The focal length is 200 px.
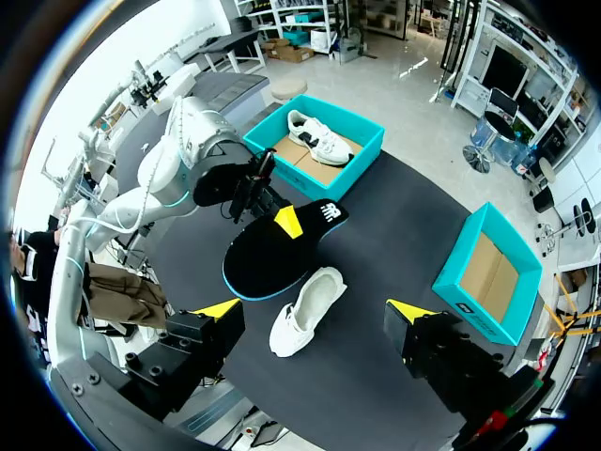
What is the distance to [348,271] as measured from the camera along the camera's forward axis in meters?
0.552

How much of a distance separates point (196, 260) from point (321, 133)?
0.629 metres

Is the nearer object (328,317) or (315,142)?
(328,317)

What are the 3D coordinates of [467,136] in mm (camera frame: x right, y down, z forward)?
(1754, -1093, 1581)

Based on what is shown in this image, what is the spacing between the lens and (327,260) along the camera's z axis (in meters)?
0.569

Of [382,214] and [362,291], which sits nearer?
[362,291]

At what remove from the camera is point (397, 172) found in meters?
0.633

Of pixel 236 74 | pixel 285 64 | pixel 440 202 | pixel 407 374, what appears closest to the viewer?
pixel 407 374

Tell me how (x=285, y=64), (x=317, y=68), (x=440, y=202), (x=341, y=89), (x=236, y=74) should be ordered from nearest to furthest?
(x=440, y=202)
(x=236, y=74)
(x=341, y=89)
(x=317, y=68)
(x=285, y=64)

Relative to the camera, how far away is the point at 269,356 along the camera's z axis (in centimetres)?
49.5

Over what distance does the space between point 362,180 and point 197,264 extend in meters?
0.654

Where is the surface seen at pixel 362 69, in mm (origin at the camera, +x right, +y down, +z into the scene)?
(700, -2377, 2129)

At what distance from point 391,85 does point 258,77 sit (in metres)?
1.903

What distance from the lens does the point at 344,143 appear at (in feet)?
2.024

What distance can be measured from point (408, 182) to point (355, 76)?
96.85 inches

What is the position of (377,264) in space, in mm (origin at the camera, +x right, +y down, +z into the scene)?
(181, 96, 547)

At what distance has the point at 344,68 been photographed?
218.4 cm

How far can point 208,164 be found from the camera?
8.25 inches

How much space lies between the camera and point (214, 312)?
0.078m

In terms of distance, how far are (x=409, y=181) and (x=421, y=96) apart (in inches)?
88.58

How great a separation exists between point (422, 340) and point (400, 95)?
2695 millimetres

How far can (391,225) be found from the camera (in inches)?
22.73

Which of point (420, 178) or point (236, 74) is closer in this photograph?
point (420, 178)
